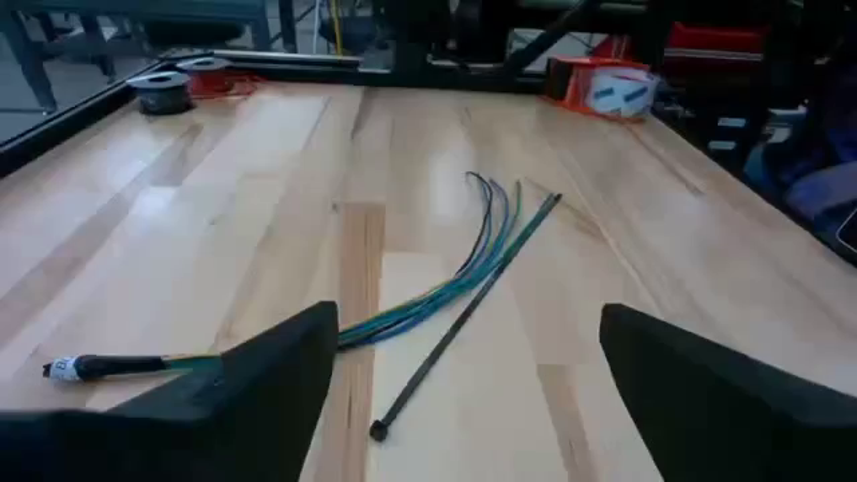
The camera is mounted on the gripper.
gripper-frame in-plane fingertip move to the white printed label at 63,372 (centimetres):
left 20.3; down 8.3
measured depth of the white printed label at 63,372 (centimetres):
22.4
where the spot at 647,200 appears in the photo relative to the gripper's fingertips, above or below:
above
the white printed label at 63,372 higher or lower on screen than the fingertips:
lower
